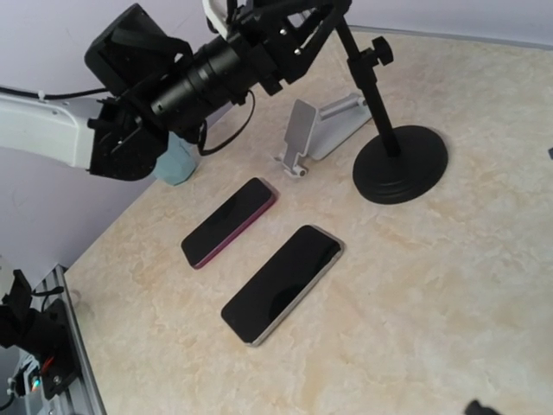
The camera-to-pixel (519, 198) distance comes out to 39 cm.
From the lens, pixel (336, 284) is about 44 cm away.
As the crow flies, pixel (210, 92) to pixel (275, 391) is 28 cm.
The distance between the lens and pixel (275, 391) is 40 cm.
